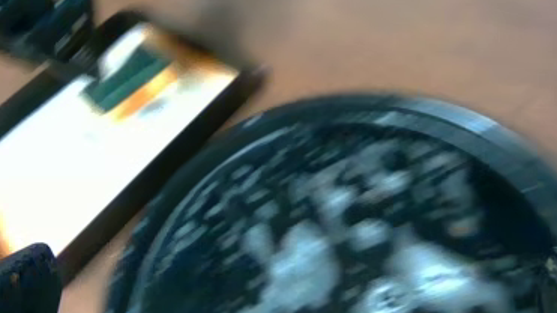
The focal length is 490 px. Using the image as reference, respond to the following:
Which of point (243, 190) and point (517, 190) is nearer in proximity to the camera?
point (517, 190)

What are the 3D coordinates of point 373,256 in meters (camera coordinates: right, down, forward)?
(0.070, 0.073, 0.366)

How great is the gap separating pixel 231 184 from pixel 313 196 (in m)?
0.07

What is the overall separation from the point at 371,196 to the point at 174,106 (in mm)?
216

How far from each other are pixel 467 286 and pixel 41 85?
457mm

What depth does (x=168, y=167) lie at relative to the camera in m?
0.44

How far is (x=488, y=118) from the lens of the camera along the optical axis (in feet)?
1.28

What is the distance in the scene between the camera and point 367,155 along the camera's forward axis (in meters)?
0.41

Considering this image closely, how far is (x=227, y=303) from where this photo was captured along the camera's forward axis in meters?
0.37

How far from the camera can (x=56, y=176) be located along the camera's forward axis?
1.539 feet

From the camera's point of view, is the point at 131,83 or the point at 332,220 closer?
the point at 332,220

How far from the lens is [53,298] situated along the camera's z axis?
0.324 feet

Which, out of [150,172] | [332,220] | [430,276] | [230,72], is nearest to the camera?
[430,276]

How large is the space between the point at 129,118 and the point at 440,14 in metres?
0.33

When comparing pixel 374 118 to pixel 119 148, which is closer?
pixel 374 118

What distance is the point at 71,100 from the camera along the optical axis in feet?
1.71

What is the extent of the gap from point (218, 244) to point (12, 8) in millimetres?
225

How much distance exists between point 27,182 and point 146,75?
0.491 ft

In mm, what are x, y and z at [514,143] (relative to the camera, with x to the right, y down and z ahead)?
(185, -10, 376)

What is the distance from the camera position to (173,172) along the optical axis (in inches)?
17.34

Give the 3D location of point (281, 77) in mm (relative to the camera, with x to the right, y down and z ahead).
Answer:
(3, -79, 483)

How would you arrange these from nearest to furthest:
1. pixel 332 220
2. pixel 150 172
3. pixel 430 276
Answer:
pixel 430 276
pixel 332 220
pixel 150 172

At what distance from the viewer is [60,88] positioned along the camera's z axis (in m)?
0.53
